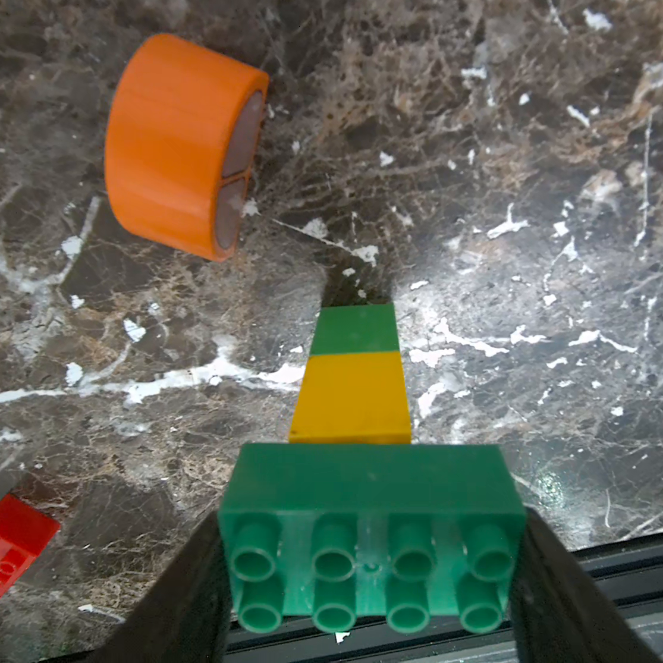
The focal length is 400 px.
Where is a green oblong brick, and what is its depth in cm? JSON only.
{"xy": [354, 329], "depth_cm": 14.9}
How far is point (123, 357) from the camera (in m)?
0.180
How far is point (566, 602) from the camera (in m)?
0.067
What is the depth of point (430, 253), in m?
0.162
